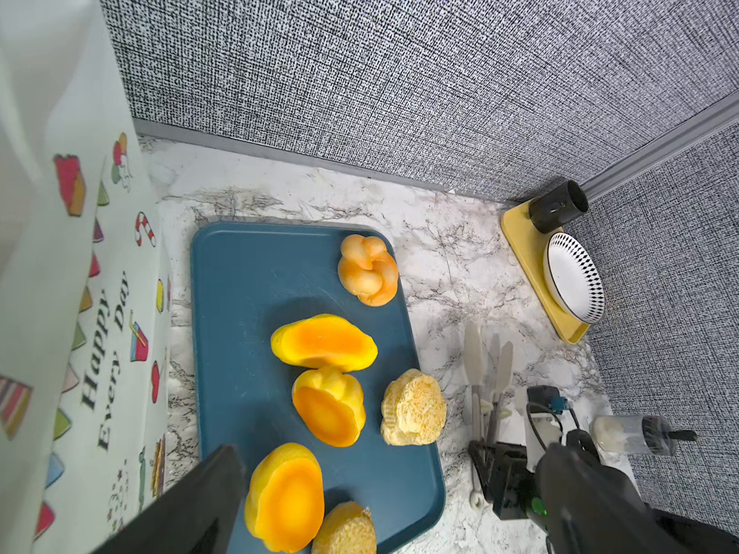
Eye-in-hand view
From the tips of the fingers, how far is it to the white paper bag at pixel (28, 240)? Something like 121 millimetres.
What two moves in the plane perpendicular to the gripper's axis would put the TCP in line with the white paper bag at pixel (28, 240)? Go 104 millimetres left and 57 millimetres up.
